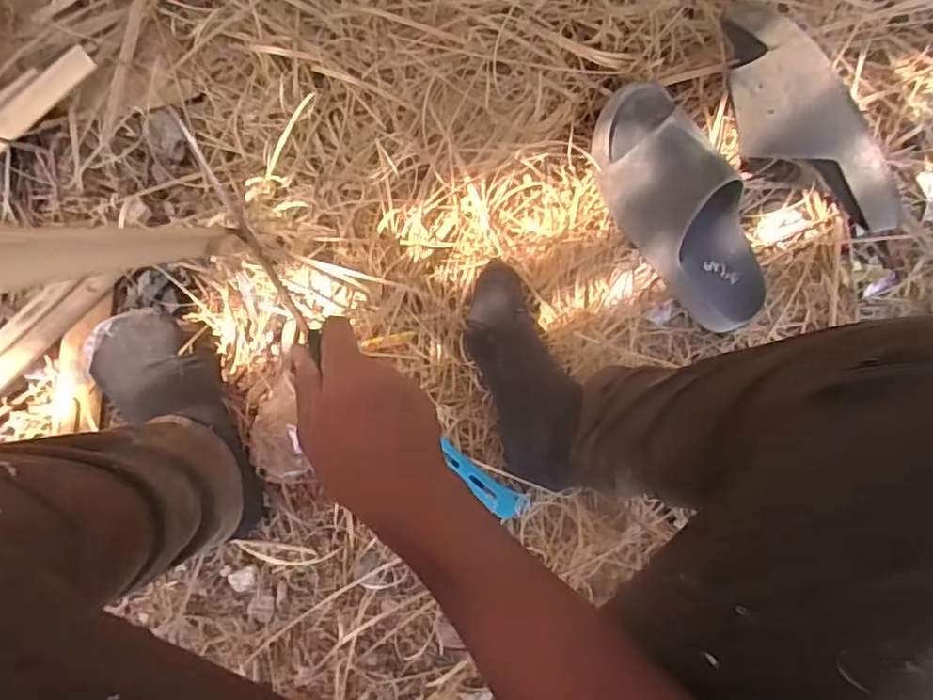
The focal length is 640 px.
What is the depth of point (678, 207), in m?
0.627
